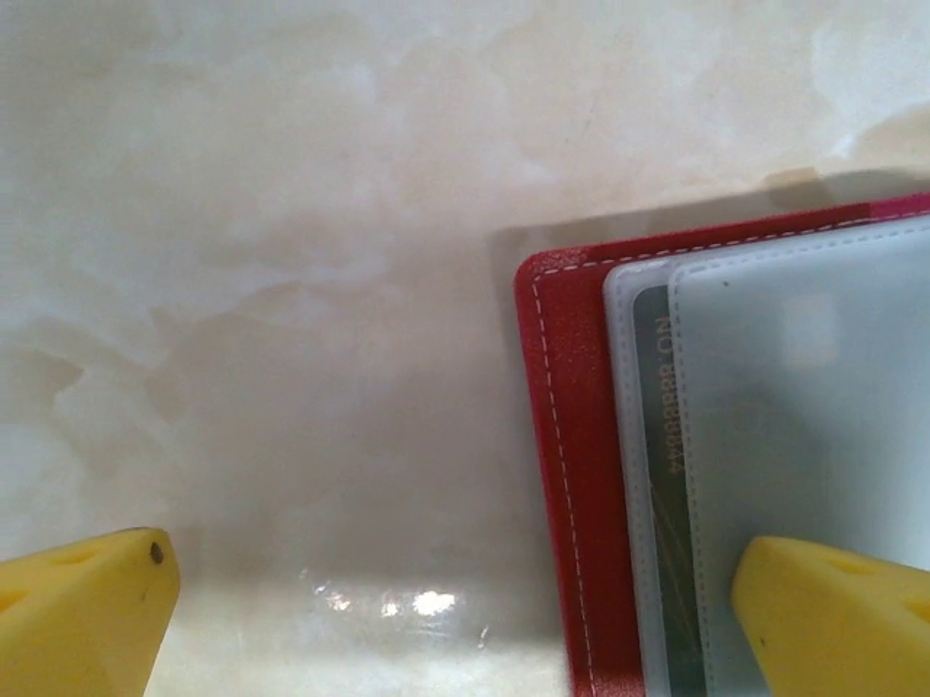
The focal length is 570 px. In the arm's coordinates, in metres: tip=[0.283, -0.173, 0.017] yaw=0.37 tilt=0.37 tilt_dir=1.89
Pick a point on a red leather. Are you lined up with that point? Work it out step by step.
Red leather: at (560, 304)
Where the gripper would land: (459, 541)
Gap right in the image: about 0.016 m
Gap up in the image: about 0.042 m
Image right, in the arm's axes = (cos(yaw), sin(yaw)) = (cos(0.37), sin(0.37)) = (0.932, 0.362)
Image up, in the arm's axes = (-sin(yaw), cos(yaw)) = (-0.362, 0.932)
Move = gap right * image right + gap up * image up = 0.016 * (0.932, 0.362) + 0.042 * (-0.362, 0.932) = (0.000, 0.045) m
New position = tip + move = (0.283, -0.173) + (0.000, 0.045) = (0.283, -0.128) m
Length of the move = sqrt(0.000^2 + 0.045^2) = 0.045 m
Lined up (within 0.02 m)? 0.045 >= 0.02, so no
